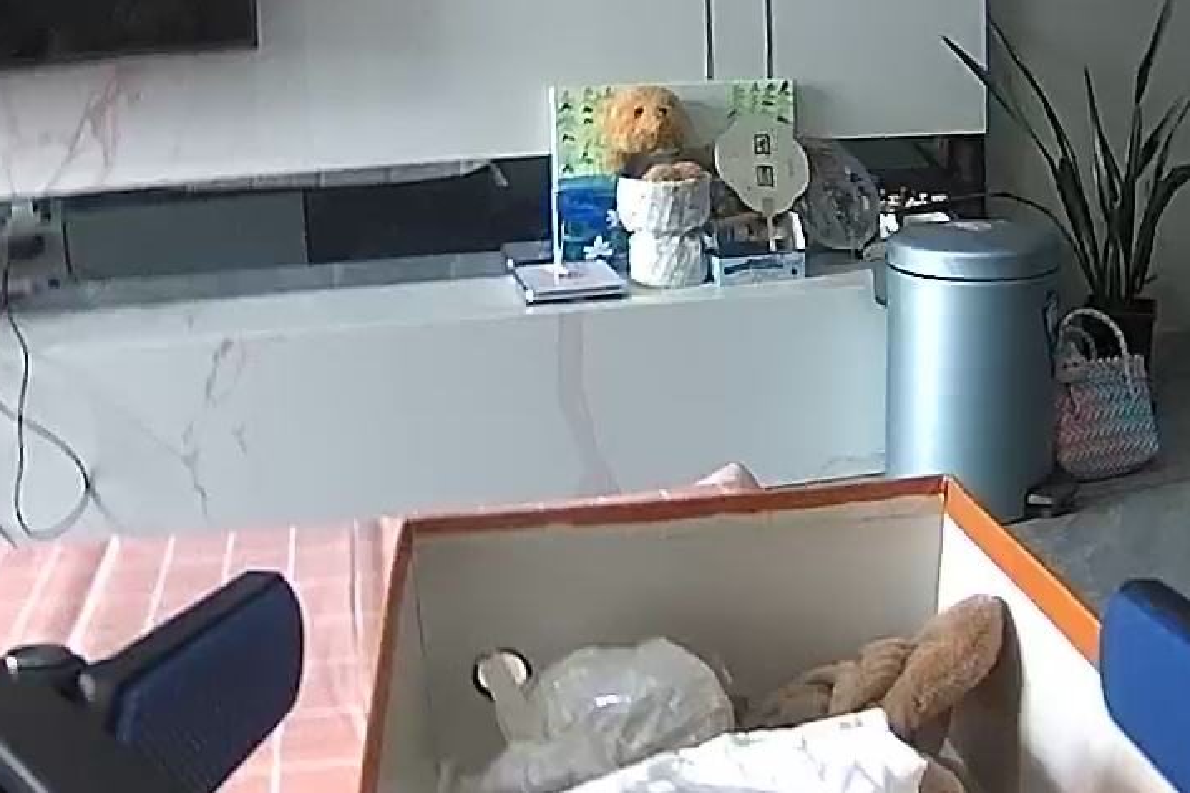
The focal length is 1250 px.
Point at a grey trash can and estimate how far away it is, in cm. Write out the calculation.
Location: (970, 292)
Edges: (888, 367), (1051, 367)
Size in pixels = 1051 - 888 = 163 px
Real size ~ 22.1 cm
Distance = focal length * real size / size in pixels = 1250 * 22.1 / 163 = 169.5 cm
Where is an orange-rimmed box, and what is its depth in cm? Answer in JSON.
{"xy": [775, 584], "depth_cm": 45.7}
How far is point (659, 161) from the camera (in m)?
1.807
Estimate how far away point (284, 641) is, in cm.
13.1
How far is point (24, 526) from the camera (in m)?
1.494
